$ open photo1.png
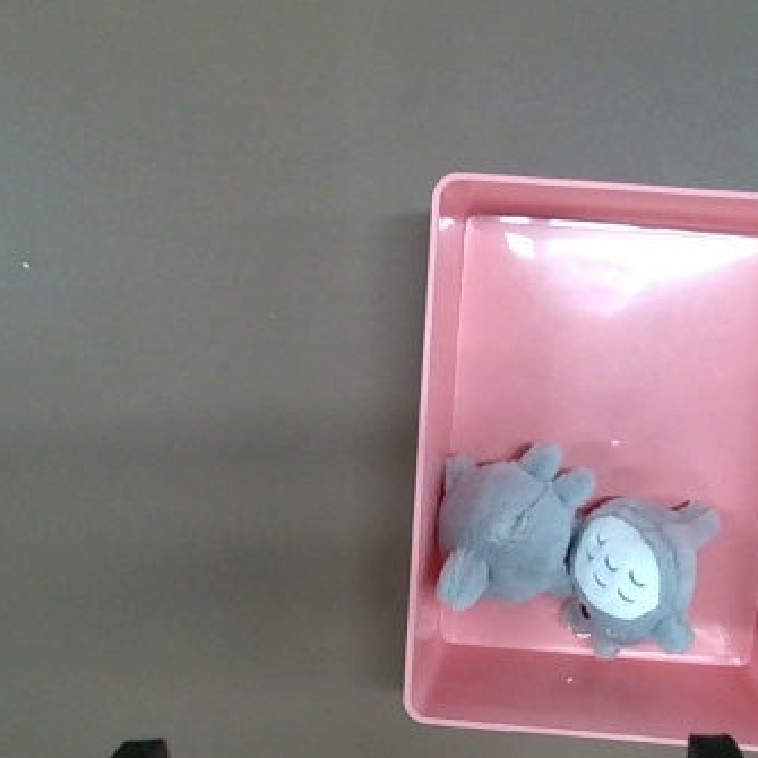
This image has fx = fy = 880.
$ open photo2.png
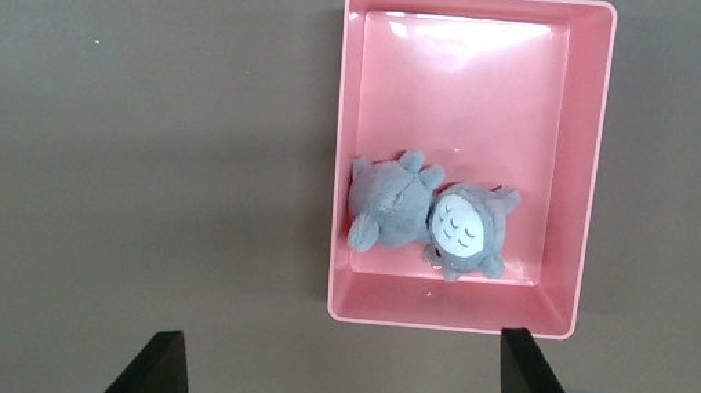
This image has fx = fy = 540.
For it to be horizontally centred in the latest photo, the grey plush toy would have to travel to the left.
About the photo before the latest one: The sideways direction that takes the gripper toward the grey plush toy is right.
